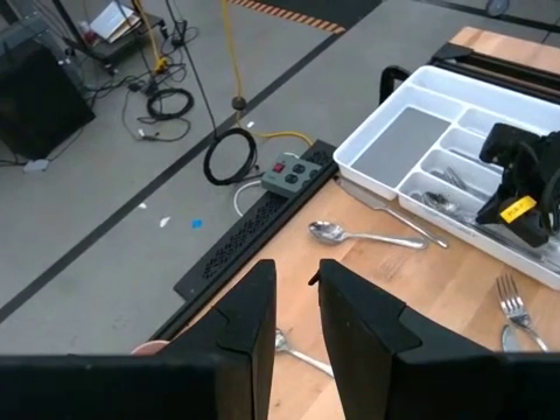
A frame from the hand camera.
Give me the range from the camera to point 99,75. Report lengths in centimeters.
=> 257.2 centimeters or so.
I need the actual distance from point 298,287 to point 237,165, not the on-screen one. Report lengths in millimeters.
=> Around 1340 millimeters, point to point.
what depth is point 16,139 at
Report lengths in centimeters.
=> Somewhere near 202.4 centimeters.
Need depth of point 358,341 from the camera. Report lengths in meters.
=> It's 0.076 meters away.
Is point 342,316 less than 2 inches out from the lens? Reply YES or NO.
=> NO
